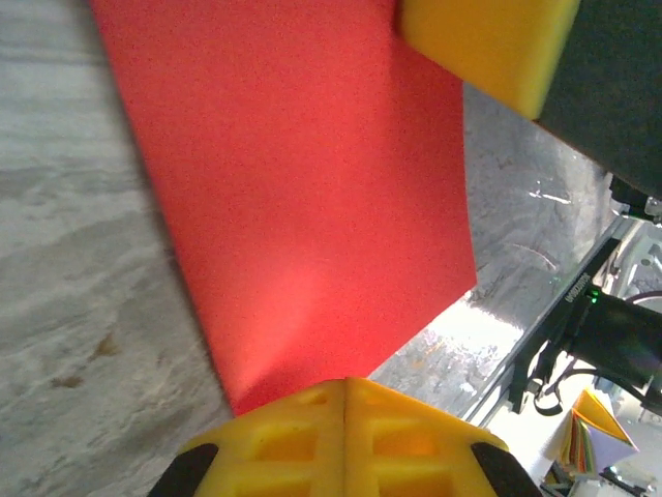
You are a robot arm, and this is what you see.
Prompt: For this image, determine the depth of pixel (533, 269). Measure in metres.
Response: 0.244

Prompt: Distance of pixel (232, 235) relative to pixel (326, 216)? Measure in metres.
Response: 0.027

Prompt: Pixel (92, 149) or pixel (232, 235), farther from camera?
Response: pixel (232, 235)

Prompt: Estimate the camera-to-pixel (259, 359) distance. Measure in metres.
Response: 0.101

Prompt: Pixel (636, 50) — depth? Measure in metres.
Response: 0.069

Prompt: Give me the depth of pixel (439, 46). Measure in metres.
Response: 0.088

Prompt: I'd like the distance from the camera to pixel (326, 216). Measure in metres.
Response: 0.101

